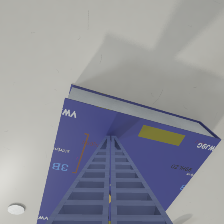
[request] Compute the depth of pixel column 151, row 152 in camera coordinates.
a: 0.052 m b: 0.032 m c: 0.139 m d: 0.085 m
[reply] c
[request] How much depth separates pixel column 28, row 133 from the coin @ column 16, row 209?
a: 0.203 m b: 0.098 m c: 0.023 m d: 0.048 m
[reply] d
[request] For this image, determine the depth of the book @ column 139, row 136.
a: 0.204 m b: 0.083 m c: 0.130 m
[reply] c
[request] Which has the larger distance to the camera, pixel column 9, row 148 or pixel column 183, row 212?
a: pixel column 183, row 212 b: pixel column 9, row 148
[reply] a
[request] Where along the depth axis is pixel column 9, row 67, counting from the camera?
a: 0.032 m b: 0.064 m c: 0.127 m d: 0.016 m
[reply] c
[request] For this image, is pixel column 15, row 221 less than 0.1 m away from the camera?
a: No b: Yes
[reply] a
